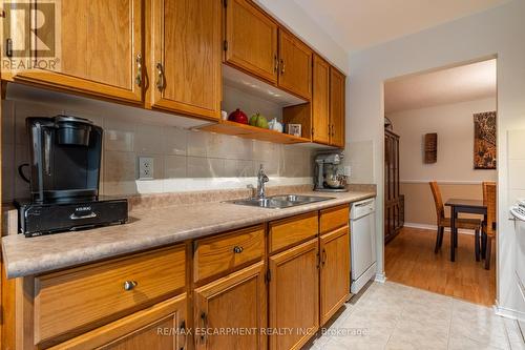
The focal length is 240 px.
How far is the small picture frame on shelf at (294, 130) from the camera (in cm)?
202.5
